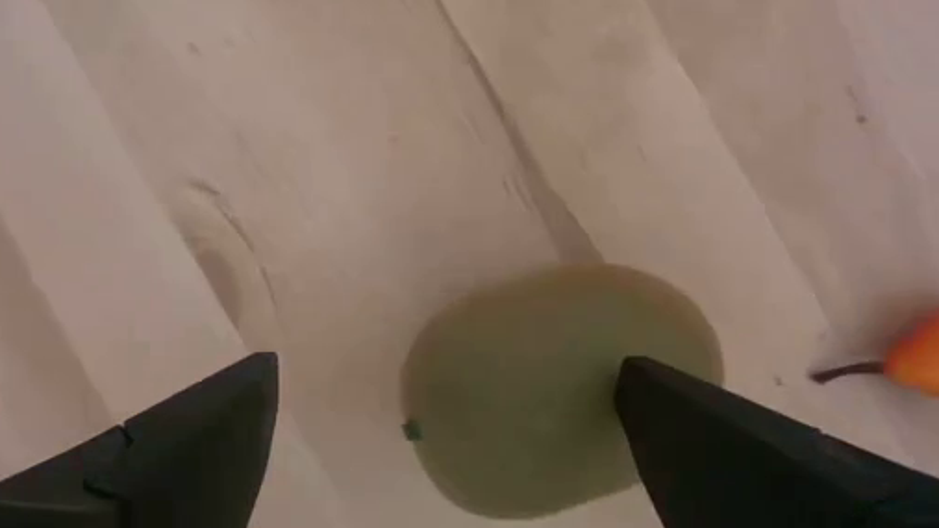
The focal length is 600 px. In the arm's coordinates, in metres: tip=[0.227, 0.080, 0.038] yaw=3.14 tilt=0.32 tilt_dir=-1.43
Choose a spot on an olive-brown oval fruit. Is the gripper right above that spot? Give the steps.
Olive-brown oval fruit: at (552, 397)
Where the gripper would land: (457, 347)
Error right in the image ≈ 0.020 m
Error up in the image ≈ -0.008 m
Image right, in the arm's axes = (cos(yaw), sin(yaw)) = (cos(3.14), sin(3.14)) = (-1.000, 0.002)
Image up, in the arm's axes = (-sin(yaw), cos(yaw)) = (-0.002, -1.000)
Move = error right * image right + error up * image up = 0.020 * (-1.000, 0.002) + (-0.008) * (-0.002, -1.000) = (-0.020, 0.008) m
New position = tip + move = (0.227, 0.080) + (-0.020, 0.008) = (0.207, 0.088) m
Distance to move = sqrt((-0.020)^2 + 0.008^2) = 0.022 m
Lined up (within 0.02 m)? 0.022 >= 0.02, so no
